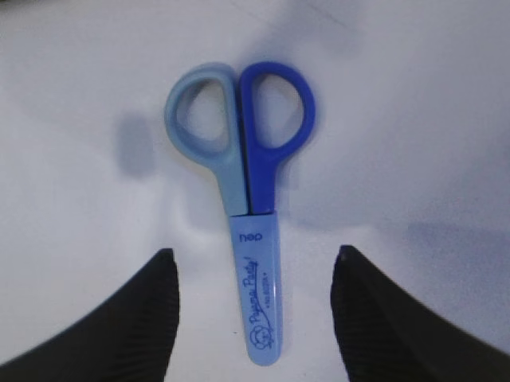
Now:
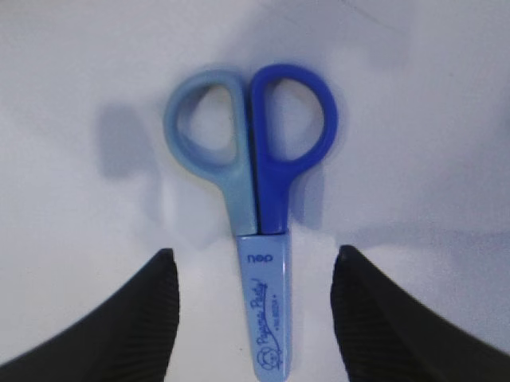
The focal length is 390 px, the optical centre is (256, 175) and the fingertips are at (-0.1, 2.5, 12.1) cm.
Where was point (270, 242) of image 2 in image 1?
[259, 222]
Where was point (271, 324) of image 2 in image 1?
[262, 301]
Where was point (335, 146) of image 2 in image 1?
[314, 134]
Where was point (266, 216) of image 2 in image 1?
[255, 198]
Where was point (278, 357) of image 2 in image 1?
[269, 336]
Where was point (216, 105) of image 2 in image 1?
[210, 100]
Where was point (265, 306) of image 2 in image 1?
[257, 284]
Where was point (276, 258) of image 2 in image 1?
[265, 236]
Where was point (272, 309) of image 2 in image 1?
[262, 287]
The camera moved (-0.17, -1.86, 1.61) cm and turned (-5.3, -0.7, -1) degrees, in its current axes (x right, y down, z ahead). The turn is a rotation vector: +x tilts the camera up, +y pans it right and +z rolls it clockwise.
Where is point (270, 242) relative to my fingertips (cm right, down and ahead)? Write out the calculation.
In image 1: (259, 222)
Lens distortion: small
Without the rotation = (259, 222) rotated by (5.3, 0.7, 1) degrees = (263, 186)
Shift in y = 186 - 242 = -56 px
Pixels from centre = 186 - 175 = 11 px
Depth = (focal length * move down - pixels from centre * move ahead) / shift = (390 * (-1.86) - 11 * 1.61) / (-56) = (-725.4 - 17.71) / (-56) = -743.11 / (-56) = 13.3 cm
Right of the camera = (x - centre x) * depth / focal length = (270 - 256) * 13.3 / 390 = 0.5 cm
Down from the camera = (y - centre y) * depth / focal length = (242 - 175) * 13.3 / 390 = 2.3 cm
Offset = (right, down, depth) - fingertips = (0.5, 2.3, 13.3) - (-0.1, 2.5, 12.1) = (0.6, -0.2, 1.2) cm
If I closed now, would that point be between the fingertips? maybe
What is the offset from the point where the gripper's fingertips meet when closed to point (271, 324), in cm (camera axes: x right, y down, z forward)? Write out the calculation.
In image 1: (262, 301)
Lens distortion: small
Without the rotation = (262, 301) rotated by (5.3, 0.7, 1) degrees = (265, 262)
Shift in y = 262 - 324 = -62 px
Pixels from centre = 262 - 175 = 87 px
Depth = (focal length * move down - pixels from centre * move ahead) / shift = (390 * (-1.86) - 87 * 1.61) / (-62) = (-725.4 - 140.07) / (-62) = -865.47 / (-62) = 14.0 cm
Right of the camera = (x - centre x) * depth / focal length = (271 - 256) * 14.0 / 390 = 0.5 cm
Down from the camera = (y - centre y) * depth / focal length = (324 - 175) * 14.0 / 390 = 5.3 cm
Offset = (right, down, depth) - fingertips = (0.5, 5.3, 14.0) - (-0.1, 2.5, 12.1) = (0.6, 2.8, 1.9) cm
If I closed now, would that point be between the fingertips? no
